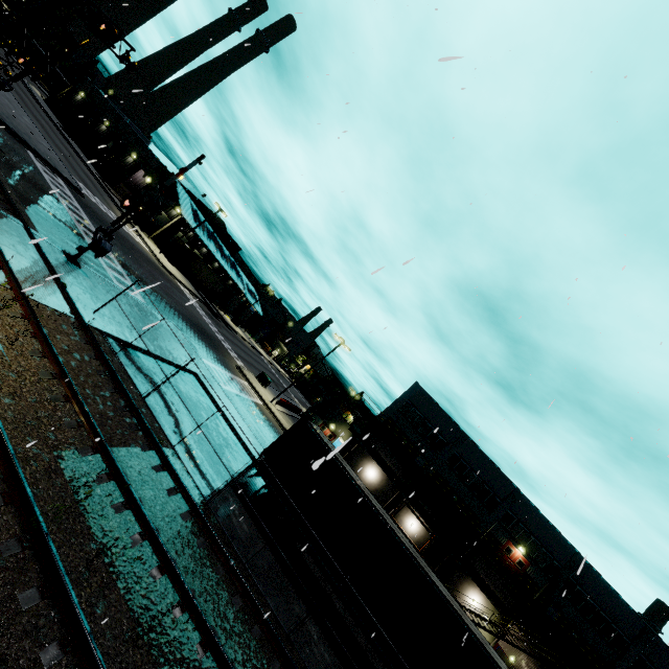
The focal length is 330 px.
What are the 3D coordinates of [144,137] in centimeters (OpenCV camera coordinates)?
(-3235, -3359, 5703)

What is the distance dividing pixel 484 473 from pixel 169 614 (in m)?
40.1

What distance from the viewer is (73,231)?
18859 mm

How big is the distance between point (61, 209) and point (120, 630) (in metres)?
22.9

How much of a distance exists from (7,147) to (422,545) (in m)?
48.0

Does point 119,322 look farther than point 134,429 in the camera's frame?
Yes

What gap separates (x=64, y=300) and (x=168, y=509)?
8077 millimetres

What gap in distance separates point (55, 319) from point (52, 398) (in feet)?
12.4

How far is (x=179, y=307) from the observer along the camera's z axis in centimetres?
3003

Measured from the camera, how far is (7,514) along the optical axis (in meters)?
4.93

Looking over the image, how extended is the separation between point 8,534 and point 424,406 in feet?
134

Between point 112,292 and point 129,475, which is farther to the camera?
point 112,292

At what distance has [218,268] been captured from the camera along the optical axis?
65.7 m

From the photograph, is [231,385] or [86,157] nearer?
[231,385]

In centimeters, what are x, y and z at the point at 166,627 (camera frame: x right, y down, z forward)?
(-298, 521, 595)

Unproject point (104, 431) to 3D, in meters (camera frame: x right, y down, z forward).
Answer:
(-5.66, 2.37, 8.21)

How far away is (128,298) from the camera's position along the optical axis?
1775 centimetres

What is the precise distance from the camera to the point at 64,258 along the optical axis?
13992 mm

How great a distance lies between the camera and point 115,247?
2520 centimetres

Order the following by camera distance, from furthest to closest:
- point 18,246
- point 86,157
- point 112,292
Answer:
point 86,157 > point 112,292 > point 18,246

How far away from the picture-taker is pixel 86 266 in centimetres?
1562

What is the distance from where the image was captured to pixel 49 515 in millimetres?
5480

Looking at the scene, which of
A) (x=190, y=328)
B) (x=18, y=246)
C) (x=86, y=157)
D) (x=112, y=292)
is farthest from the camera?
(x=86, y=157)
